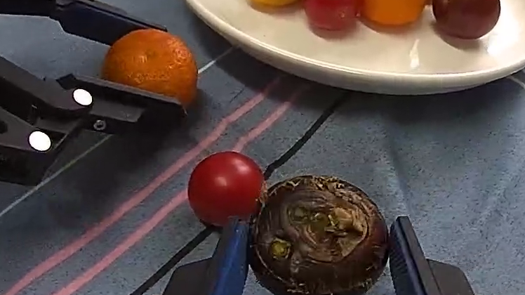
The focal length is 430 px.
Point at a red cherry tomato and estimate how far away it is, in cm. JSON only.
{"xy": [225, 185], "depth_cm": 15.7}
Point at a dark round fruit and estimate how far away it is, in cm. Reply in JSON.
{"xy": [319, 235], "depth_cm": 11.6}
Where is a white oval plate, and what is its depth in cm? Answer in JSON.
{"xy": [393, 61], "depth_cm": 23.4}
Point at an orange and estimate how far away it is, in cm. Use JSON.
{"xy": [155, 61], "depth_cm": 17.1}
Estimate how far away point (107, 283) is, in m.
0.147
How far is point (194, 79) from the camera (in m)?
0.185
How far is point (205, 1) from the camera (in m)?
0.238
